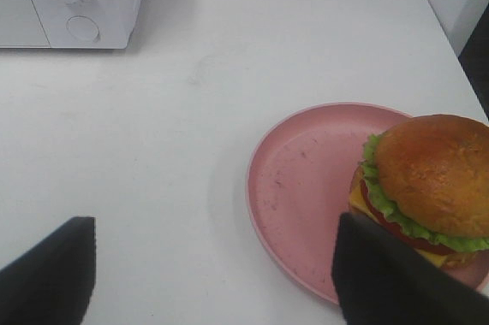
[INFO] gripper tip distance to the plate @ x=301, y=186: 0.29 meters
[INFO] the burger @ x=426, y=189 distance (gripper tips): 0.19 meters
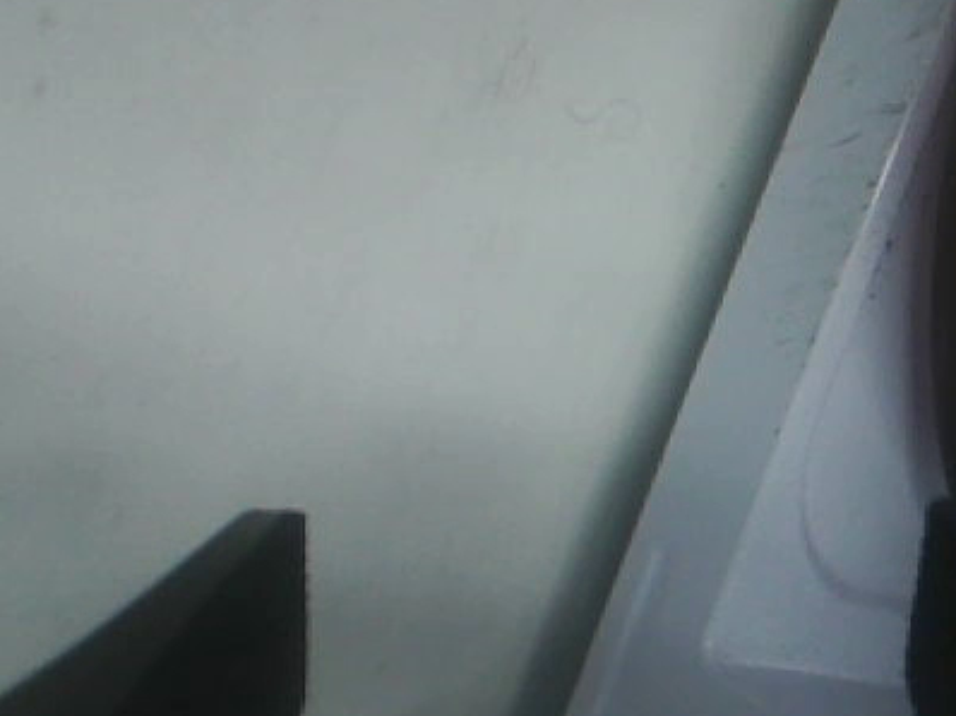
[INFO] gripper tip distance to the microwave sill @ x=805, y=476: 0.12 meters
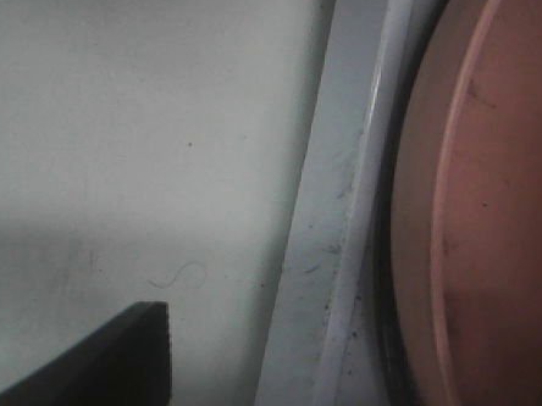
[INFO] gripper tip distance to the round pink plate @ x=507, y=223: 0.09 meters
